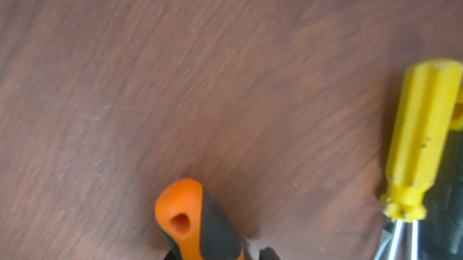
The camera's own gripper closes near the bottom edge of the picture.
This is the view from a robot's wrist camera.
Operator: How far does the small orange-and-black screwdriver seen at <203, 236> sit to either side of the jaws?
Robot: The horizontal offset in the image from the tool tip to the small orange-and-black screwdriver seen at <203, 236> is 7 millimeters left.
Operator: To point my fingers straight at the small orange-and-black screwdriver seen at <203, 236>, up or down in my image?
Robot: In this camera frame, the fingers aim at the small orange-and-black screwdriver seen at <203, 236> once they move up.
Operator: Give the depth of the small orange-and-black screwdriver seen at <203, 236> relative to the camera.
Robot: The small orange-and-black screwdriver seen at <203, 236> sits 74 millimeters from the camera.
